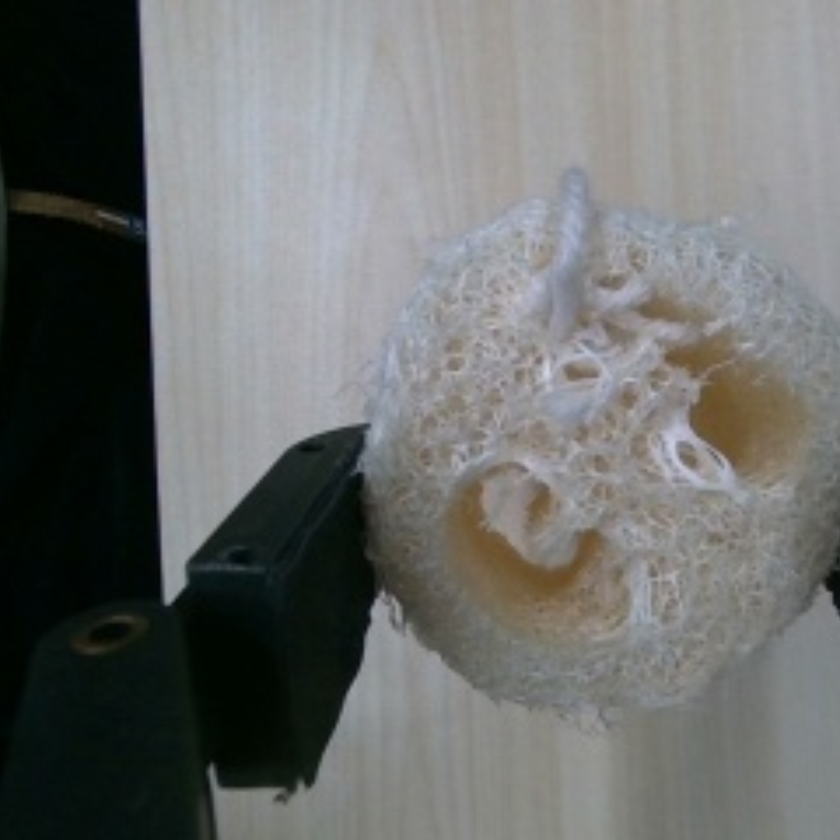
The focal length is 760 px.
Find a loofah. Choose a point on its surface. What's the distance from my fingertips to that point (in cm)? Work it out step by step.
Where the fingertips would meet: at (591, 464), depth ≈ 11.2 cm
Loofah: at (621, 397), depth ≈ 7.5 cm
Forward = object depth − fingertip depth = 7.5 − 11.2 = -3.7 cm
Right of the fingertips ≈ 0.0 cm
Down from the fingertips ≈ -0.9 cm
Distance = √(forward² + right² + down²) = √((-3.7)² + 0.0² + (-0.9)²) = 3.8 cm
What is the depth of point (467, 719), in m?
0.206
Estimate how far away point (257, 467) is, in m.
0.211
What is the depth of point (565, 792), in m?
0.204
